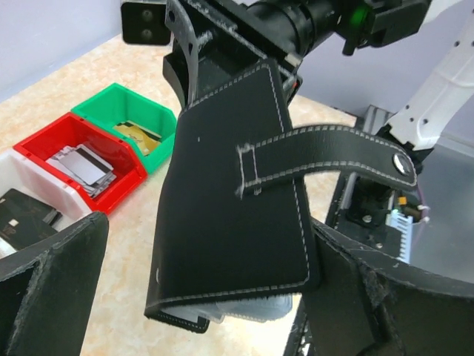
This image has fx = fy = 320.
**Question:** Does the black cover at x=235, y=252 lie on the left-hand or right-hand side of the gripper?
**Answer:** Right

